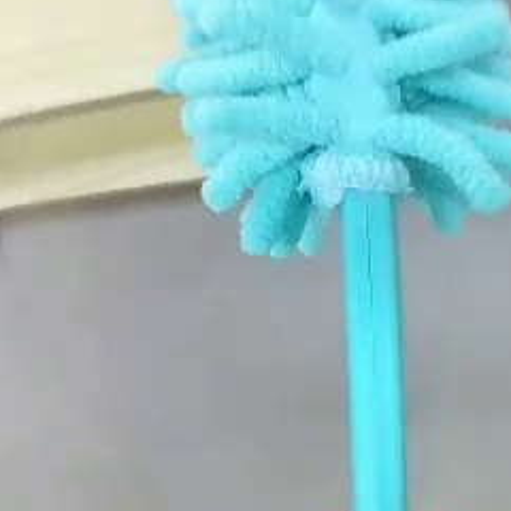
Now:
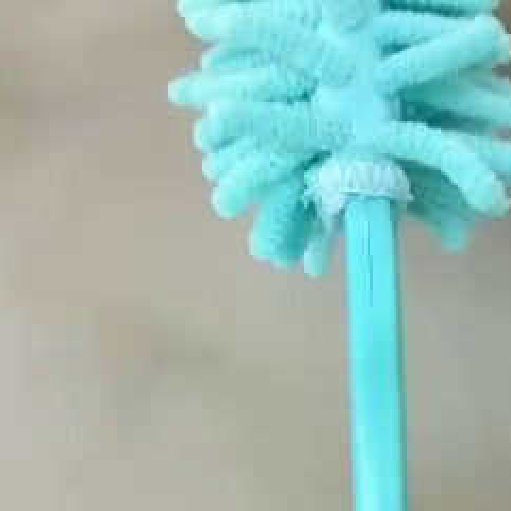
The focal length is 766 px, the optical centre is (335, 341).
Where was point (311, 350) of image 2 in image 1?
[0, 429]
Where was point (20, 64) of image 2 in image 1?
out of view
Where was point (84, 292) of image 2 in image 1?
out of view
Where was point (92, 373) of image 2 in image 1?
out of view
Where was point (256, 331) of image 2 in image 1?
out of view
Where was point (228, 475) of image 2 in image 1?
out of view
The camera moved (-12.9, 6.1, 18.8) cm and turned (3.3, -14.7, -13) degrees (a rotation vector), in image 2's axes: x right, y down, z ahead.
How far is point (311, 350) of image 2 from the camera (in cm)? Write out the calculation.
Same point in image 1: (0, 429)
Lens distortion: too large to triangulate
Estimated depth: about 50.1 cm
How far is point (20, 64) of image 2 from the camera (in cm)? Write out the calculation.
Same point in image 1: out of view, so can't triangulate
Estimated depth: about 61.4 cm
